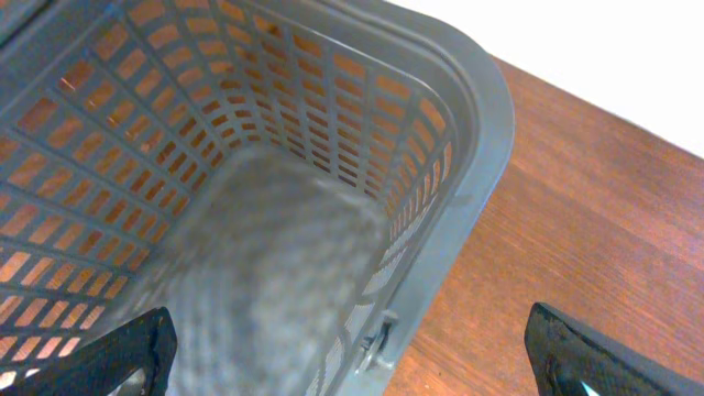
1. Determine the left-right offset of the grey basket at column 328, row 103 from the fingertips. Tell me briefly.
Approximately 2.3 centimetres to the left.
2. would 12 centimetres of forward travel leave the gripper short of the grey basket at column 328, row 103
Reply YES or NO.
YES.
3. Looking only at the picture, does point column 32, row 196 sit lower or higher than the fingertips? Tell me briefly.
Point column 32, row 196 is higher in the picture.
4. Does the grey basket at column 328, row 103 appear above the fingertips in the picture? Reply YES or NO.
YES.
